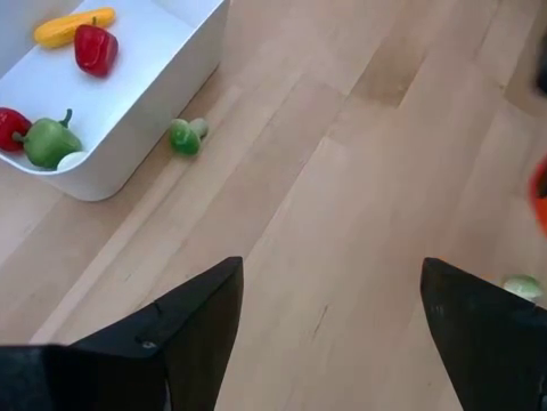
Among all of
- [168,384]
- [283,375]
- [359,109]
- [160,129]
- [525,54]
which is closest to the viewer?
[168,384]

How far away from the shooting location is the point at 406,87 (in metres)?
0.36

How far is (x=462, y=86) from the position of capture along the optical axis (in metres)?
0.37

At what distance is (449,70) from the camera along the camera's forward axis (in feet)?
1.23

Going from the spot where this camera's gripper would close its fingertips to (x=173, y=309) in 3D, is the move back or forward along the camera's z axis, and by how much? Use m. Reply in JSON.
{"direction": "back", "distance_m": 0.035}

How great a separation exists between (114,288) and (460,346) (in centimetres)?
25.2

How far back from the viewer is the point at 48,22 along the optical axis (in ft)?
1.00

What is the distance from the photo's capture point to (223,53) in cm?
34.3

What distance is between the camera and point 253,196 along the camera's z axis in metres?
0.31

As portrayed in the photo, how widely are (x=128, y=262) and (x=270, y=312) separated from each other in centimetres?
11.3

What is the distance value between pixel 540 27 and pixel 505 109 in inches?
5.40

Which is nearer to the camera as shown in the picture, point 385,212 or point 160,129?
point 160,129

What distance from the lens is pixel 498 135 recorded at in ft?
1.18

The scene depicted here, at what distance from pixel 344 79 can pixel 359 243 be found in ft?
0.53

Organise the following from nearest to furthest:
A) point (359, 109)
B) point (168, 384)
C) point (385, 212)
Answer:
point (168, 384), point (385, 212), point (359, 109)

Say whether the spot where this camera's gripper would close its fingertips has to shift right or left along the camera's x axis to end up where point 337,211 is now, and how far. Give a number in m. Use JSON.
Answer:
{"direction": "right", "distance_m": 0.037}

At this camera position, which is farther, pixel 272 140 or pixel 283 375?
pixel 272 140

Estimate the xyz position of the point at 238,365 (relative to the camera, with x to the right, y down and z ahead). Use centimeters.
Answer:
(-2.5, 11.7, 27.1)

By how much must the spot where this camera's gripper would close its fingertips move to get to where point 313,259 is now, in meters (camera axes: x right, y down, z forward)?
(0.015, 0.024, 0.192)

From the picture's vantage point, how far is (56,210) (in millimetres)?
285

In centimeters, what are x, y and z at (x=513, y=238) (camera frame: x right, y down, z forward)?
(22.7, 3.1, 33.0)

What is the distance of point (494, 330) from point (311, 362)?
0.755ft

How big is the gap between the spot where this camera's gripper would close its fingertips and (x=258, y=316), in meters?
0.19

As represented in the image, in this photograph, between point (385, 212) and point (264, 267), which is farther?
point (385, 212)

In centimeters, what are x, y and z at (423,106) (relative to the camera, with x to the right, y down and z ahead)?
(14.9, -9.8, 35.7)

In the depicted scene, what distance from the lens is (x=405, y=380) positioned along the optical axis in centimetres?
28.2

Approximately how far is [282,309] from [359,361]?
73 millimetres
